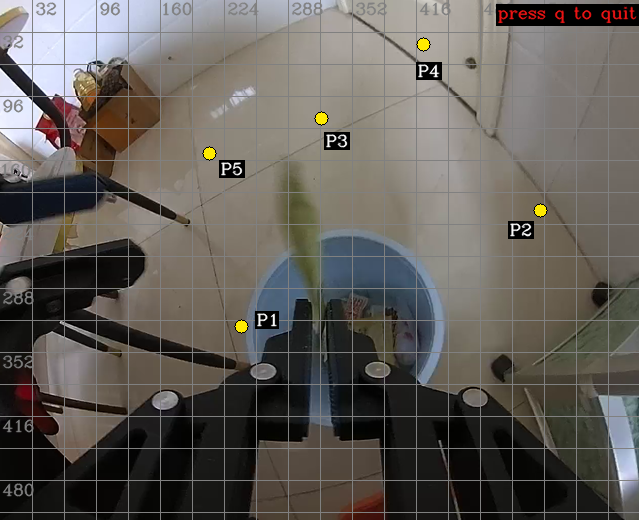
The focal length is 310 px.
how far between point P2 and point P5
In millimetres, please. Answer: About 928 millimetres, straight-line.
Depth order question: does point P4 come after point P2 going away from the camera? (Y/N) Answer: Y
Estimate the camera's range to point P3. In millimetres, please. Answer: Depth: 816 millimetres.
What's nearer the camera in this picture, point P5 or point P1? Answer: Should be point P1.
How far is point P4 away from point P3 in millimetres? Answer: Just about 373 millimetres.
